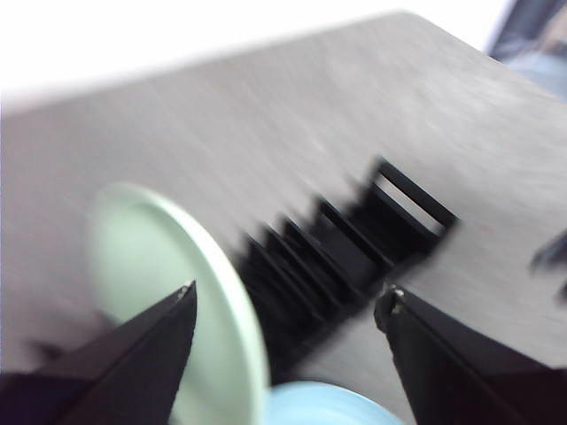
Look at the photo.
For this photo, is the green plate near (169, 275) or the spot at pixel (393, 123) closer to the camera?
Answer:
The nearer one is the green plate near (169, 275).
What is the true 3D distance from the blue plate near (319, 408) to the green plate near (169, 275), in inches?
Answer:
~7.4 inches
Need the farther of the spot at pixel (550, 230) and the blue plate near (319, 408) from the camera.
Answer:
The spot at pixel (550, 230), I'd say.
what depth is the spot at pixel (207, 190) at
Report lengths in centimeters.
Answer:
54.1 centimeters from the camera.
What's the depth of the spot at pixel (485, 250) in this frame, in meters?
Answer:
It's roughly 0.530 meters from the lens.
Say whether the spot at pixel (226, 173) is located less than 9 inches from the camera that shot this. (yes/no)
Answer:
no
